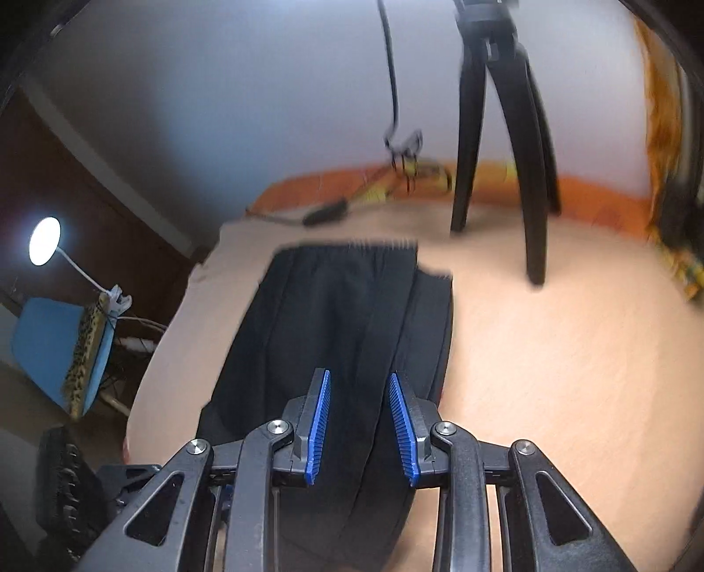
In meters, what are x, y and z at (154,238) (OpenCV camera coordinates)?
(-1.147, -0.368, 1.233)

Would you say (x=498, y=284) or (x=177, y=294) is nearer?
(x=498, y=284)

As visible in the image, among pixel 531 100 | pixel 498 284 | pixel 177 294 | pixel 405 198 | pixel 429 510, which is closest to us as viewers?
pixel 531 100

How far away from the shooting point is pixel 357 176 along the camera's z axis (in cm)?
36.4

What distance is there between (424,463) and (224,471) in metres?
0.057

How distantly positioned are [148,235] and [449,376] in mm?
1662

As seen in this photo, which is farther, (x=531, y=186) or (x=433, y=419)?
(x=531, y=186)

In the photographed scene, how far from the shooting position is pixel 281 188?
0.469 meters

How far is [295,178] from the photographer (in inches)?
18.33

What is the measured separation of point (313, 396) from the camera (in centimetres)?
9.5

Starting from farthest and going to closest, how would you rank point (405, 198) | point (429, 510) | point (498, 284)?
1. point (405, 198)
2. point (498, 284)
3. point (429, 510)

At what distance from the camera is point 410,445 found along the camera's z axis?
2.81 inches

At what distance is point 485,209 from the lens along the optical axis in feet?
0.746

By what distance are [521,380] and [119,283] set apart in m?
1.684

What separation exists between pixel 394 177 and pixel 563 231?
0.211 meters

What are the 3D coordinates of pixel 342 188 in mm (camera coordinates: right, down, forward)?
(-16, -162, 364)

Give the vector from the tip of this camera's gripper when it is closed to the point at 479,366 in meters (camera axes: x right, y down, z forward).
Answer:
(0.082, 0.006, 0.035)

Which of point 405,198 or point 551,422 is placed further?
point 405,198

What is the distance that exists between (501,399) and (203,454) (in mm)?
162

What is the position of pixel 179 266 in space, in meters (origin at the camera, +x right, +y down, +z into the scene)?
(-1.057, -0.220, 1.405)

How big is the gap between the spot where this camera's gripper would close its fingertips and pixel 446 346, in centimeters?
6.0

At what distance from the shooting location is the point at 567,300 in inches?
6.06

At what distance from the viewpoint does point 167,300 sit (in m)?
1.306

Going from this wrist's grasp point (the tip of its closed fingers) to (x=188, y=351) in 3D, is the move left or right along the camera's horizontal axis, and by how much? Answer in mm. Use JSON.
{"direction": "left", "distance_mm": 242}

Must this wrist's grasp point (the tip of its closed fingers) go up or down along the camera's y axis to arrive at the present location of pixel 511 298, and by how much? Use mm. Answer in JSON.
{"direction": "up", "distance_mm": 40}

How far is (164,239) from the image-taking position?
1.283m

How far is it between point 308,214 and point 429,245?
6.91 inches
